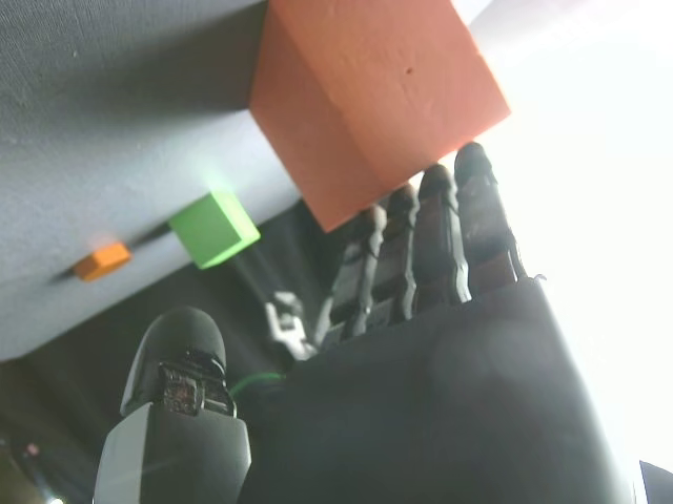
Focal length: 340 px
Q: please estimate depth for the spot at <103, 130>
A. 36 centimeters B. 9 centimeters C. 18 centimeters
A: C
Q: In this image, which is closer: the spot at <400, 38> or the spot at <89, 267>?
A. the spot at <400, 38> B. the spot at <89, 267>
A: A
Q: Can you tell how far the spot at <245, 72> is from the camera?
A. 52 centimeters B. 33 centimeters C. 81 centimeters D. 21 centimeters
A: D
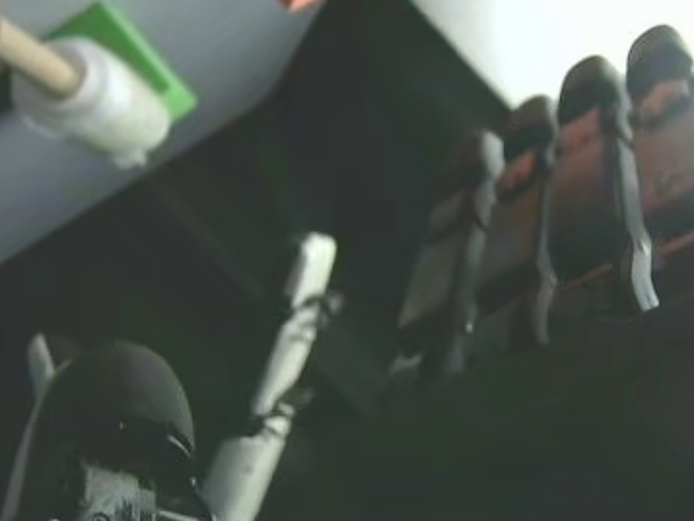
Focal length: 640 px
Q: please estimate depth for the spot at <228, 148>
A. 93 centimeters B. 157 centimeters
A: A
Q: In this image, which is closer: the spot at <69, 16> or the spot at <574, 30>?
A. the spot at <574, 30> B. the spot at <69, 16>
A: B
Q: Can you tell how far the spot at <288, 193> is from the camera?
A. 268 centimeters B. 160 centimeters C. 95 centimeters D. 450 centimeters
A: C
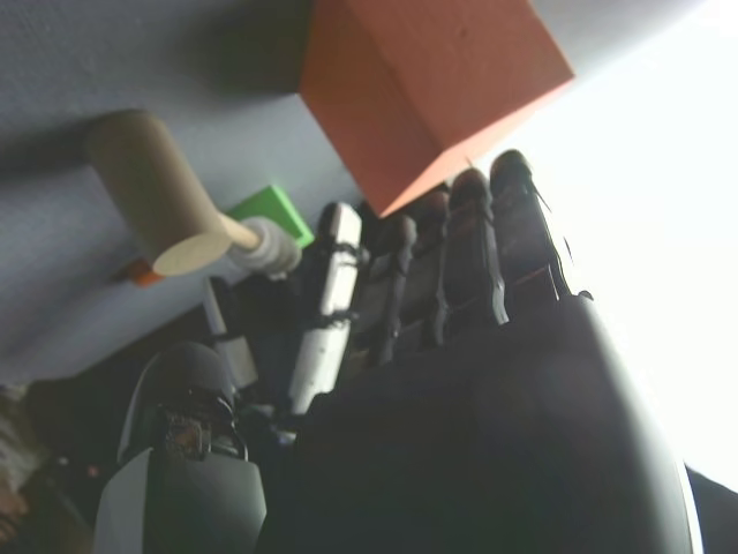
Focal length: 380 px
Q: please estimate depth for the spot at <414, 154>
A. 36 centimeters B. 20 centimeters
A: B
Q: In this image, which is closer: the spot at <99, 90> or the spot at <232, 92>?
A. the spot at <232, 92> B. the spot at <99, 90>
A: B
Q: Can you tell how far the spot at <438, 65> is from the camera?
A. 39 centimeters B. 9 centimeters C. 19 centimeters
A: C
